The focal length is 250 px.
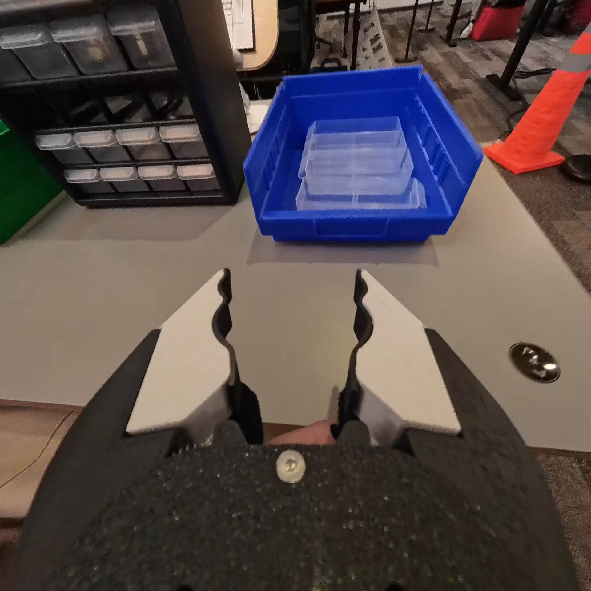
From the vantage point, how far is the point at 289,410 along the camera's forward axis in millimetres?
200

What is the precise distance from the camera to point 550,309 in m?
0.23

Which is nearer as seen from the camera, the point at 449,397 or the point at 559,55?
the point at 449,397

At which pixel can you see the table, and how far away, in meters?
(95,288), 0.302 meters

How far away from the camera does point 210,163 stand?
13.21 inches

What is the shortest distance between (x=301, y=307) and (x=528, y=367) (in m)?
0.20

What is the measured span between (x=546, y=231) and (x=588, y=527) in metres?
1.11

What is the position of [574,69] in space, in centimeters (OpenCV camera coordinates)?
(127.0, -102.6, 112.7)

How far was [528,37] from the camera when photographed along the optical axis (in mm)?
1834

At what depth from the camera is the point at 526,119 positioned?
133.9 cm

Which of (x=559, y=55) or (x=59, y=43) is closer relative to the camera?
(x=59, y=43)

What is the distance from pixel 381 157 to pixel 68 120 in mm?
419

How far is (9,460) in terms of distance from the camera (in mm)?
205

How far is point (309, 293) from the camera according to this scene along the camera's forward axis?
0.884 feet

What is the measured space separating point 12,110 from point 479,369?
58.7 centimetres

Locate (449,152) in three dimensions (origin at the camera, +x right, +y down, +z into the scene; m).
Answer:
(0.161, -0.149, 0.259)

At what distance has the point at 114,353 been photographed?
9.70 inches

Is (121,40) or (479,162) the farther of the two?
(121,40)
